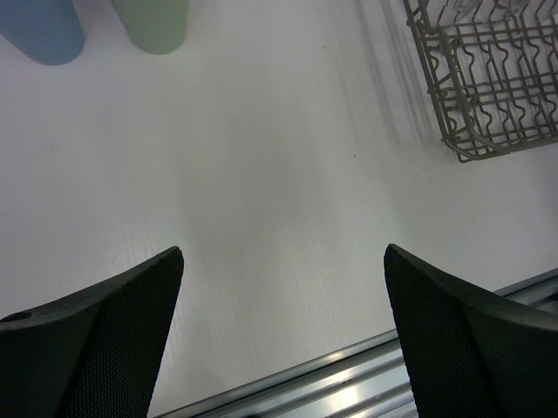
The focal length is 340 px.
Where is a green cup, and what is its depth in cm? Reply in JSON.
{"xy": [153, 21], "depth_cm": 30.2}
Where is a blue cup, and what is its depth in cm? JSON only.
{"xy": [39, 30], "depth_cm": 28.1}
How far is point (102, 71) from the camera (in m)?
0.347
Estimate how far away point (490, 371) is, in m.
0.071
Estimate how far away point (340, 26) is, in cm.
41.6
